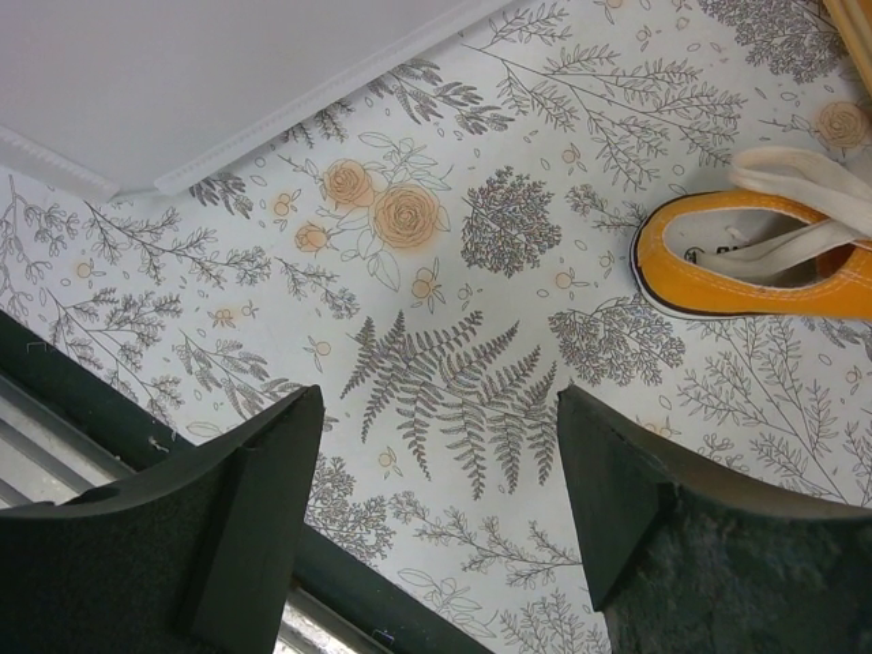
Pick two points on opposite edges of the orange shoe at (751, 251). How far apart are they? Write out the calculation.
Physical span: about 7.4 cm
Endpoints: (751, 314), (752, 151)
Apparent span = sqrt((752 - 751)^2 + (314 - 151)^2) = 163 px
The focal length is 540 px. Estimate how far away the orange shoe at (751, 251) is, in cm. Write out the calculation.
Distance = focal length * physical span / apparent span = 540 * 7.4 / 163 = 24.5 cm
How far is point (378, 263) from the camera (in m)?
0.311
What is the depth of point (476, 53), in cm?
31.3
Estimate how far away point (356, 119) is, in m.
0.317
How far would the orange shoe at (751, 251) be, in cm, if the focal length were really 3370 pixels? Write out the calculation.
Distance = focal length * physical span / apparent span = 3370 * 7.4 / 163 = 153.0 cm
